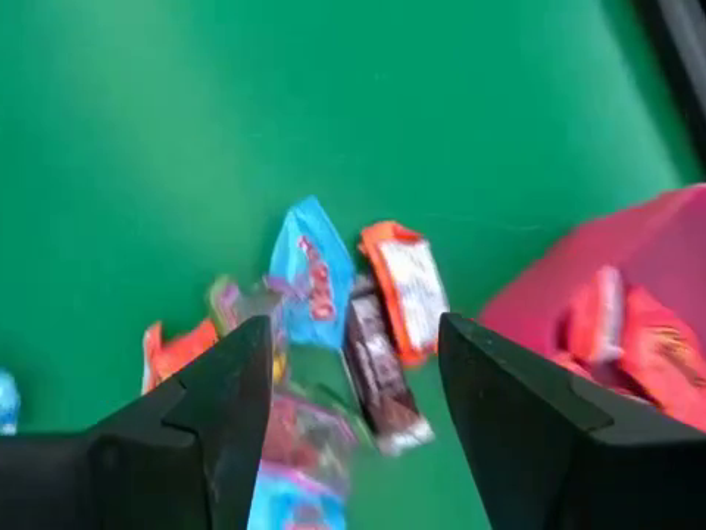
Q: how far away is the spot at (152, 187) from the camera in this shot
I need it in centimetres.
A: 21.7 cm
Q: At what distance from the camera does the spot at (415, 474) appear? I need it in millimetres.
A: 252 mm
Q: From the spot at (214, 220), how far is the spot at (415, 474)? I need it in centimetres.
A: 16.6 cm
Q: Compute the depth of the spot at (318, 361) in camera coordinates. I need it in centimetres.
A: 23.9 cm
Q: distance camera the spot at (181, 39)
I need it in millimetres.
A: 226 mm
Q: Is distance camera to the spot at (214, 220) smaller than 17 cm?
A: no
